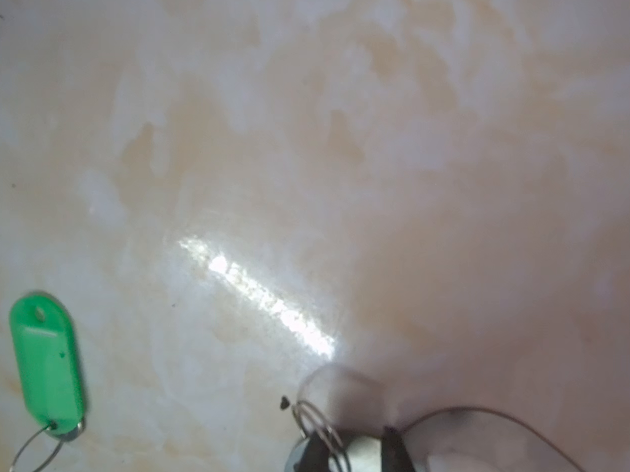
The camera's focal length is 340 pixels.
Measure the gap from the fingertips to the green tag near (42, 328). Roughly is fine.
Approximately 4 inches.

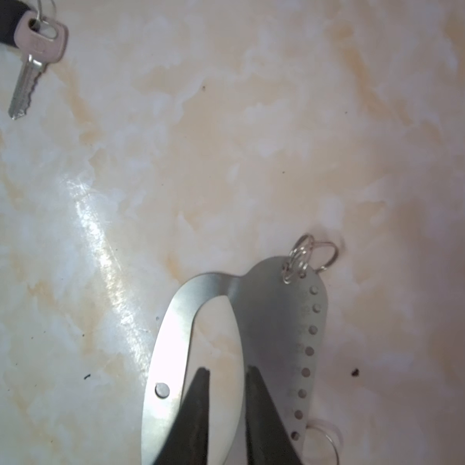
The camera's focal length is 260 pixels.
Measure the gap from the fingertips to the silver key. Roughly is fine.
Approximately 7 inches.

